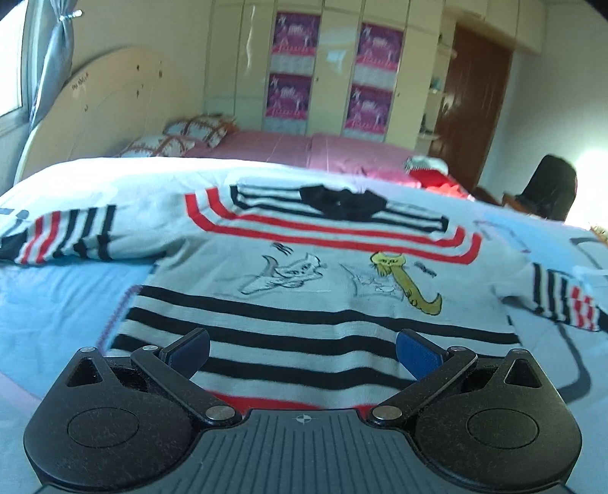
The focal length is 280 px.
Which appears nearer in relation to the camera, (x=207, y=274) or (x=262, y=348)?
(x=262, y=348)

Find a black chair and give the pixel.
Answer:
(551,190)

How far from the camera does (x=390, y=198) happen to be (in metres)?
0.507

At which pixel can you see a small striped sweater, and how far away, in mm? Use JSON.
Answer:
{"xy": [312, 288], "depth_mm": 297}

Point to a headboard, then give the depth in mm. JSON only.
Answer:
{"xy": [98, 103], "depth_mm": 918}

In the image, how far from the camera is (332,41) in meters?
1.930

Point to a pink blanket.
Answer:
[304,148]

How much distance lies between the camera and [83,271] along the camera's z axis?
272 mm

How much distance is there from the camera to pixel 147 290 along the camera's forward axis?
259mm

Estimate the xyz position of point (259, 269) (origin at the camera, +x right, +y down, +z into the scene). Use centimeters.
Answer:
(-4.8, 0.5, 31.2)

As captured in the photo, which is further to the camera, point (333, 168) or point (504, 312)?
point (333, 168)

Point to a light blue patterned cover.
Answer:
(57, 304)

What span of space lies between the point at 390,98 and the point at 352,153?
1.220 m

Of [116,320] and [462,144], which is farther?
[462,144]

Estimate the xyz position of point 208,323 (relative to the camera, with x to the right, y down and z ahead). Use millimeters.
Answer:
(-86, 53, 243)

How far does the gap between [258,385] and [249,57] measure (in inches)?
106.57

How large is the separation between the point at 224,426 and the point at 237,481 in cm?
1.6

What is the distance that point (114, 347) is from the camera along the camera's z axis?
197mm

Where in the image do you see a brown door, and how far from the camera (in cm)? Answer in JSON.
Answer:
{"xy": [471, 103], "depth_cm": 250.9}

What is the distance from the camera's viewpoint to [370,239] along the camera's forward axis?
1.261 feet

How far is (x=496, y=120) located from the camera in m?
2.585

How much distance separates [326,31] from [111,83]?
1.861 meters

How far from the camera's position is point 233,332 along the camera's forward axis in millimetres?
240
